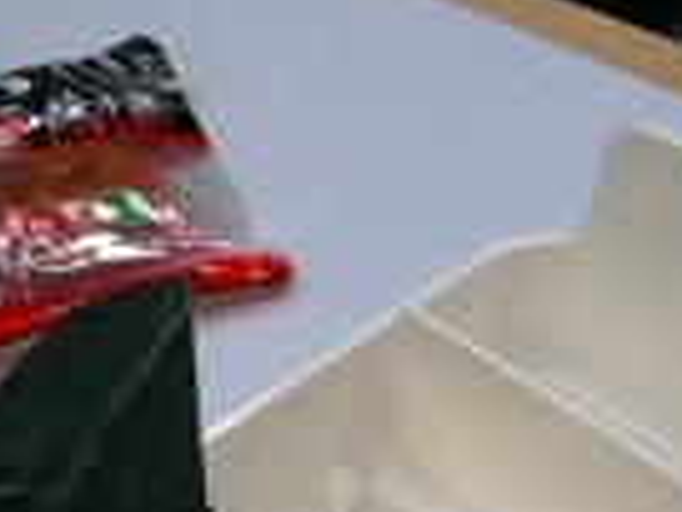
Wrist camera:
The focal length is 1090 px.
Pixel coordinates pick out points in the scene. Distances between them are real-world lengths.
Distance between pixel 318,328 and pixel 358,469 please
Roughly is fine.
7 cm
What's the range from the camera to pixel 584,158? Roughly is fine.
42 cm
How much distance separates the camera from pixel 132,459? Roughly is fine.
8 cm
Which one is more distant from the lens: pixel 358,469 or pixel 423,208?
pixel 423,208
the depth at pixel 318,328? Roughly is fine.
35 cm
